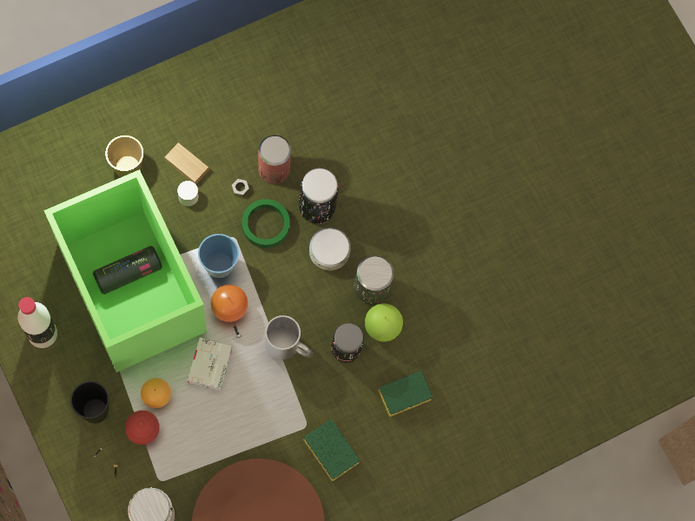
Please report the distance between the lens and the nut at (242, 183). 325 centimeters
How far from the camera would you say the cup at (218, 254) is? 321 centimeters
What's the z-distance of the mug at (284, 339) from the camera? 317 centimeters
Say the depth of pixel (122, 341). 293 centimeters
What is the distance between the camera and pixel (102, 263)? 319 centimeters
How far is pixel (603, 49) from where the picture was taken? 340 centimeters
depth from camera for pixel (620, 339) 322 centimeters
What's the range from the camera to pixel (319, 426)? 309 centimeters
